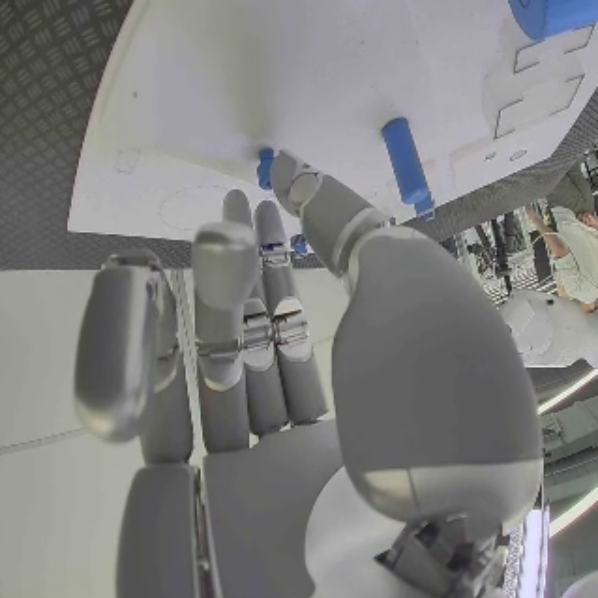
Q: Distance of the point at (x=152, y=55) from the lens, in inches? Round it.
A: It's 3in away.
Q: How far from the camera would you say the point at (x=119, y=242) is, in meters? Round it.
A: Looks like 0.19m.
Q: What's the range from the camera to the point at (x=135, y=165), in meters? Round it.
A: I'd estimate 0.12m.
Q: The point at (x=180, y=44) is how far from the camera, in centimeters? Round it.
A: Somewhere near 7cm.
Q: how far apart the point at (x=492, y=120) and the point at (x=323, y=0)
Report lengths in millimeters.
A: It comes to 136mm.
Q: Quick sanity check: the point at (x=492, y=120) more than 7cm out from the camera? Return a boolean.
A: true
